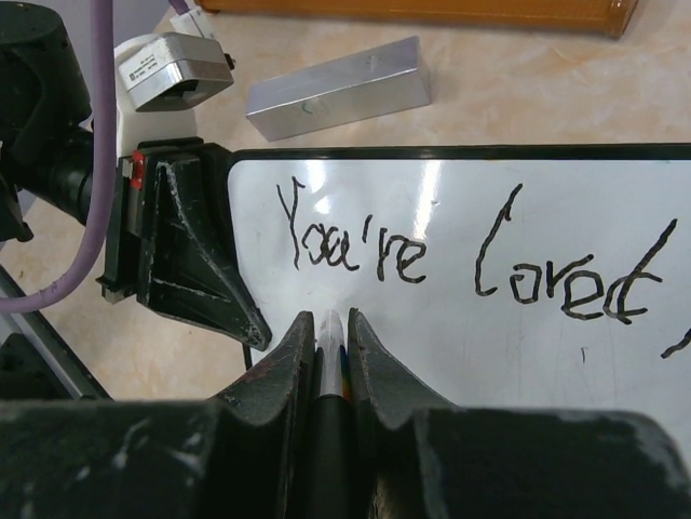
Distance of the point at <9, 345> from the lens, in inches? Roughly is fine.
19 inches
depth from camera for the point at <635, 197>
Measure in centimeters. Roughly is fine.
15 centimeters
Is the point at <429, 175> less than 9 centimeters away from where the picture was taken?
no
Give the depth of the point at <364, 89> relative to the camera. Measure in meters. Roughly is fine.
0.36 meters
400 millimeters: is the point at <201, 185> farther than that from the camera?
no
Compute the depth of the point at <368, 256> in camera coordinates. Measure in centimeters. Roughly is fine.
21 centimeters
